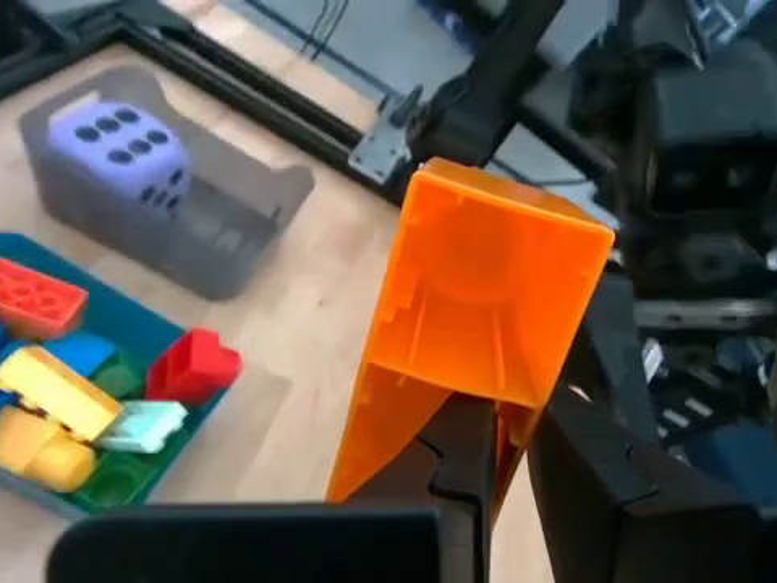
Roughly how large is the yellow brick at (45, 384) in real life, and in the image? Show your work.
Actual size ≈ 6.5 cm
Edge pixels: (8, 358), (105, 428)
Size in pixels = √((105 - 8)² + (428 - 358)²) = 120 px
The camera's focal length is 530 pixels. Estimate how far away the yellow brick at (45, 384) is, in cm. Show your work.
Depth = focal length × actual size / size in pixels = 530 × 6.5 / 120 = 28.7 cm
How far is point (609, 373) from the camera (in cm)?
18.0
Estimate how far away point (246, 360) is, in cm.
45.0
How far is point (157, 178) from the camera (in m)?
0.420
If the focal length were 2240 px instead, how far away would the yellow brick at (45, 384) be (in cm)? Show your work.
Depth = focal length × actual size / size in pixels = 2240 × 6.5 / 120 = 121.3 cm
